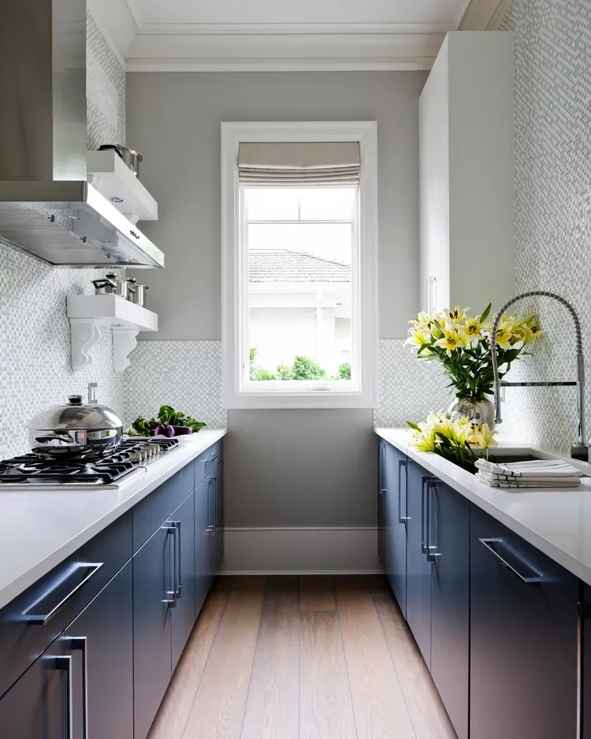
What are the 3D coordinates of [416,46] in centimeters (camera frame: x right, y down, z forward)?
(68, -181, 330)

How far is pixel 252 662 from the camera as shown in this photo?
2.33 meters

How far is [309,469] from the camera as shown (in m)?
3.40

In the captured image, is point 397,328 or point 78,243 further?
point 397,328

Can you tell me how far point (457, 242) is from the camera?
8.91ft

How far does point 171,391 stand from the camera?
3.41 meters

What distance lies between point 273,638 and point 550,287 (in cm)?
186

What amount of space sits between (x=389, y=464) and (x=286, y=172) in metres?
1.73

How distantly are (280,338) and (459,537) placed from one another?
6.66ft

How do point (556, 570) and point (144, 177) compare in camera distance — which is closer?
point (556, 570)

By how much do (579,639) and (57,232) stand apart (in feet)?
5.68

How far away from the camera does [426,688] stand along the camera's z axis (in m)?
2.13

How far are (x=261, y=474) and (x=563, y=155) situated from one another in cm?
220

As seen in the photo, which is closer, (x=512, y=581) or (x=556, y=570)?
(x=556, y=570)

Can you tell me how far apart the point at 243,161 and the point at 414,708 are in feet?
9.11

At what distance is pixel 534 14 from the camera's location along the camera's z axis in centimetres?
245

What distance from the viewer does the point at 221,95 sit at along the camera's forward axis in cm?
338

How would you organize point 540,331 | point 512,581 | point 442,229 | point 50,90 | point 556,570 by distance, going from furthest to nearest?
point 442,229 → point 540,331 → point 50,90 → point 512,581 → point 556,570

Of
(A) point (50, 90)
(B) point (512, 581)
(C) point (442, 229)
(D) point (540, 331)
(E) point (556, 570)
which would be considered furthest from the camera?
(C) point (442, 229)

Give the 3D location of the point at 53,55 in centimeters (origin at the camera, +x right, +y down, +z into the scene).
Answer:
(-72, -93, 175)

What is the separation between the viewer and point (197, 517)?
98.0 inches

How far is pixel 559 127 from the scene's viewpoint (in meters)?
2.21

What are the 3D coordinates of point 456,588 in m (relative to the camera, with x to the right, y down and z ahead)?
(0.46, 0.62, 1.68)
